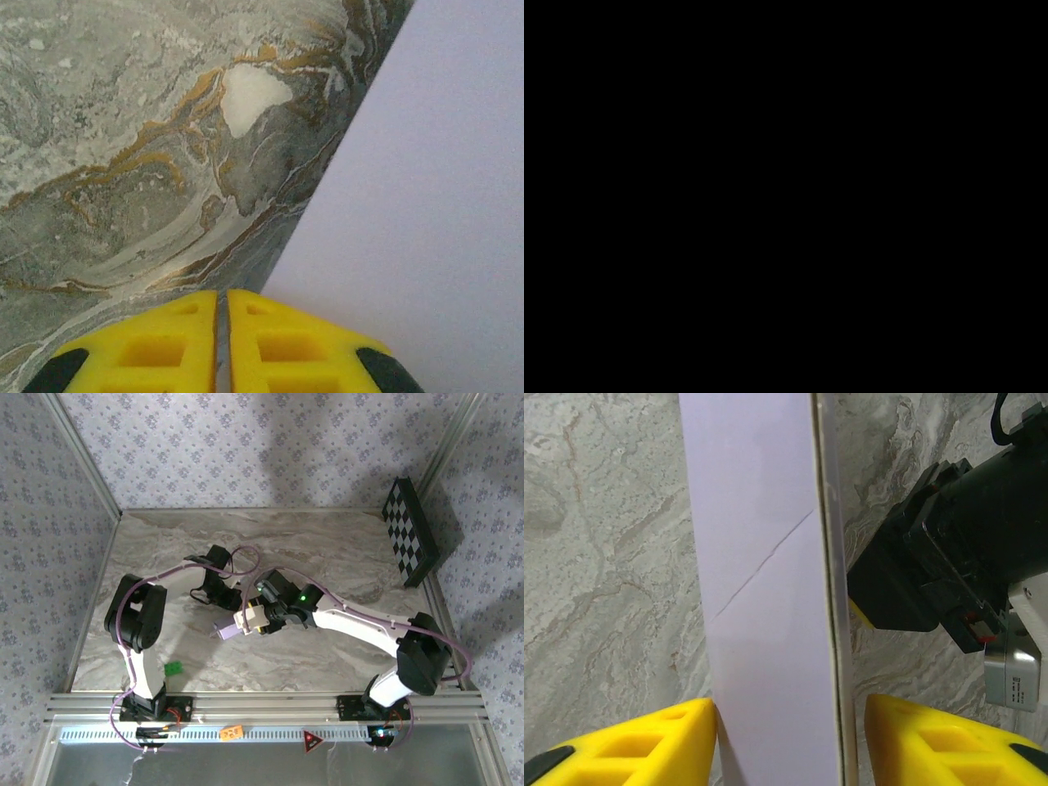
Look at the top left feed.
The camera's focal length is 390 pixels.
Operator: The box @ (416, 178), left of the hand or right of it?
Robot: Right.
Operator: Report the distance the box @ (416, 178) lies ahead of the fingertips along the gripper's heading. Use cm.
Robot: 1.4 cm.
